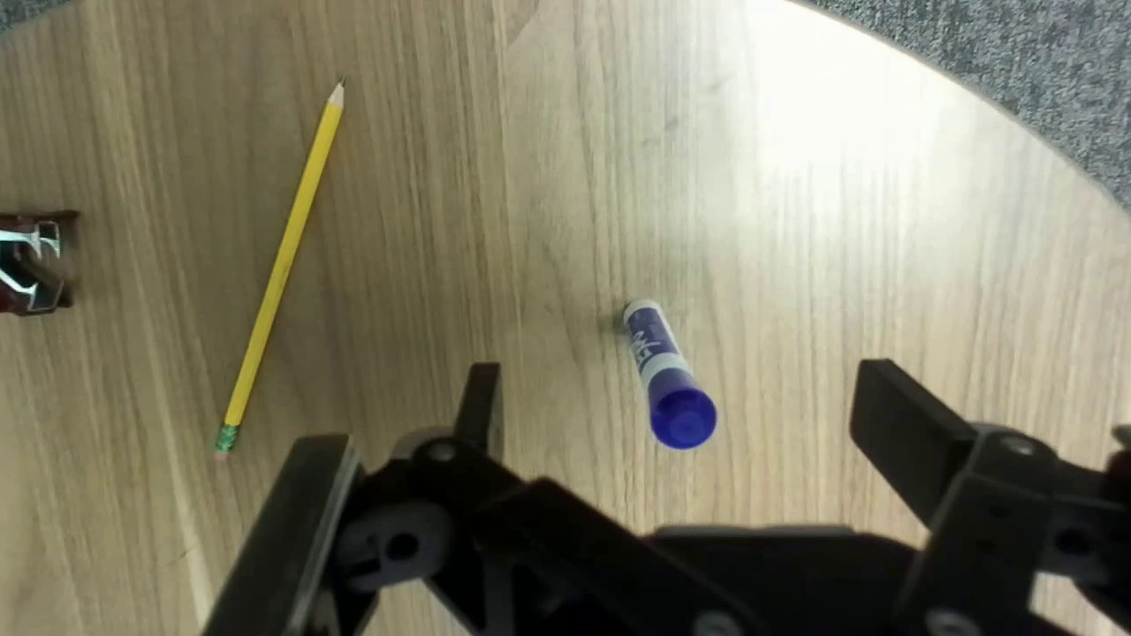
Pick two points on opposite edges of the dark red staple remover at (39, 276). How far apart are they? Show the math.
True size ≈ 4.6 cm
Edge pixels: (39, 213), (39, 314)
Apparent size = 314 − 213 = 101 px
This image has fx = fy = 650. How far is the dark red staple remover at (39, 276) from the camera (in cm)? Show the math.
Depth = focal length × true size ÷ apparent size = 650 × 4.6 ÷ 101 = 29.6 cm
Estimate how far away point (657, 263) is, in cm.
30.0
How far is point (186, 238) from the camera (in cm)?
30.0
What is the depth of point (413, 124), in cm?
28.7
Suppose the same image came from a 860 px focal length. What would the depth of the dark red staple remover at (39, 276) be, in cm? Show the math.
Depth = focal length × true size ÷ apparent size = 860 × 4.6 ÷ 101 = 39.2 cm
